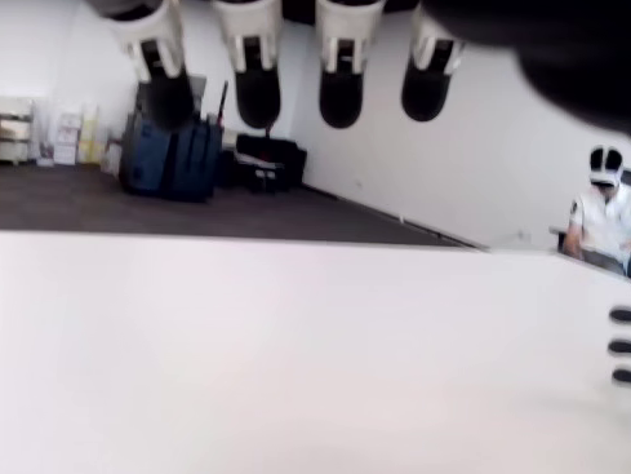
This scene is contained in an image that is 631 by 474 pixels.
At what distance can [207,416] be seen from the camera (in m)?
0.24

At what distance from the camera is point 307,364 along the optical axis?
0.31 meters

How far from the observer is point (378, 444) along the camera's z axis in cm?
23.3

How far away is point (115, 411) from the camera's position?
0.730 ft

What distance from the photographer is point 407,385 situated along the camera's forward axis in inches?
11.93

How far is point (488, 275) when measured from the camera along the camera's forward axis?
665 mm

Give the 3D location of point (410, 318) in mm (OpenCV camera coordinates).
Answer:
(78, 66, 437)

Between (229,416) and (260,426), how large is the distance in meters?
0.02

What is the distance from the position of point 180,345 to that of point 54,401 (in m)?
0.10

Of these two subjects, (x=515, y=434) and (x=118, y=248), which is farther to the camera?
(x=118, y=248)

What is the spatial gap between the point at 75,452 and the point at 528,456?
0.21 metres

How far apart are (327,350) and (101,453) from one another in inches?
7.04

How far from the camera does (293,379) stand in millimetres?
291

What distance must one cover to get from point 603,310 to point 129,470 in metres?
0.58

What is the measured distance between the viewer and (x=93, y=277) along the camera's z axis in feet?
1.31

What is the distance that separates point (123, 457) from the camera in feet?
0.62

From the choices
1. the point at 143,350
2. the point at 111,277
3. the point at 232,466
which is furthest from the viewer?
the point at 111,277

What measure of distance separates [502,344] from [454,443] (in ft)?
0.59

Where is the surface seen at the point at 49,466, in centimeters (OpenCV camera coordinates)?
(-10.2, 8.6, 17.0)

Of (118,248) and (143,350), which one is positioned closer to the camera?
(143,350)

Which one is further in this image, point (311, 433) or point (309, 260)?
point (309, 260)

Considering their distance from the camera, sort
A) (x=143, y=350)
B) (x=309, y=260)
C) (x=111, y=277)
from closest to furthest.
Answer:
(x=143, y=350)
(x=111, y=277)
(x=309, y=260)

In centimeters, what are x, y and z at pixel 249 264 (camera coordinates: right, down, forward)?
(-6.3, 2.6, 51.9)
